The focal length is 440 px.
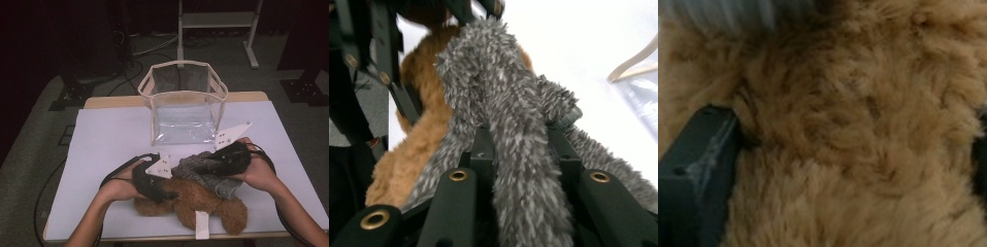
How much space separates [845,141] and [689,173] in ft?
0.106

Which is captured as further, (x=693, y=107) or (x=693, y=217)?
(x=693, y=107)

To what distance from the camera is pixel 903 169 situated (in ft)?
0.293

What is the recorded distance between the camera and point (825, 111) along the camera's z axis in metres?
0.092

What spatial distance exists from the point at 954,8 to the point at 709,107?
5.8 centimetres

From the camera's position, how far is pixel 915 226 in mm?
86

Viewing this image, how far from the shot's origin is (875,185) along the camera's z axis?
0.291 ft

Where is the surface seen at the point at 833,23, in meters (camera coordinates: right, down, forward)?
(0.002, -0.022, 0.093)

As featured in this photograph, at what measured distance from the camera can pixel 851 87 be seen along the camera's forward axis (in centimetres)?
9.1

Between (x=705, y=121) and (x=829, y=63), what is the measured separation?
0.095ft

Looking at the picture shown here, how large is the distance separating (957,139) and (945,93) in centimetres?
1.0

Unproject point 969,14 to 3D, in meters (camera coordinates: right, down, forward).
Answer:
(0.032, -0.023, 0.093)

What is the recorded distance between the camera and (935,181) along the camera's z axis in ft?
0.297

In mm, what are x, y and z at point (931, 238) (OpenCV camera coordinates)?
(21, 22, 86)

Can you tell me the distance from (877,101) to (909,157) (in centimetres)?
1.3

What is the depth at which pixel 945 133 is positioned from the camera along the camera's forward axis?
0.092m

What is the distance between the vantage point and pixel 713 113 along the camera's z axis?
0.095m

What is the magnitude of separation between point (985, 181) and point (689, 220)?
60 millimetres

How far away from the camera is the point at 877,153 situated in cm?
9.0
